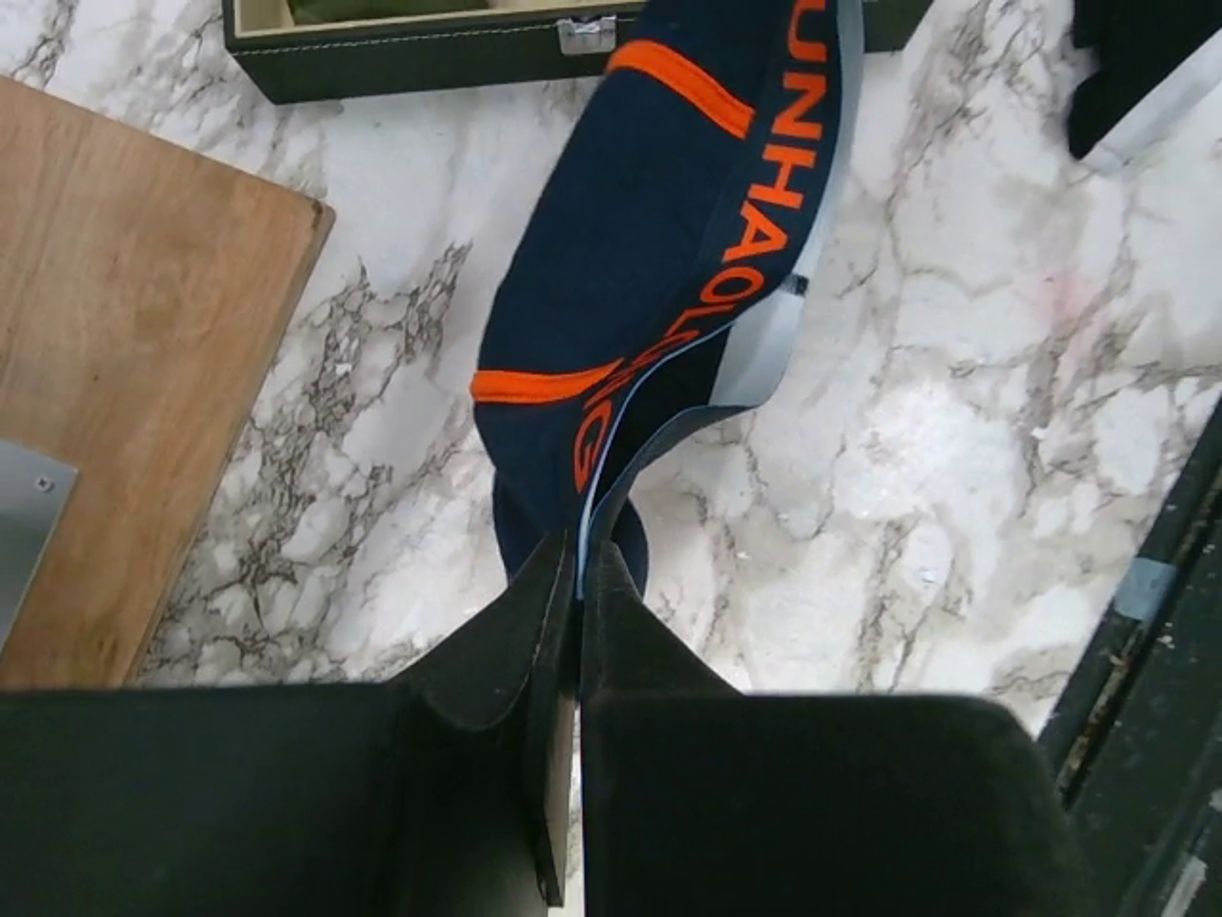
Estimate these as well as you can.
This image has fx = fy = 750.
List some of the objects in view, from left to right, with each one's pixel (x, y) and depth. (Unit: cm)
gray metal plate: [35, 488]; 36.5 cm
wooden board: [149, 287]; 37.4 cm
dark green box: [287, 62]; 35.7 cm

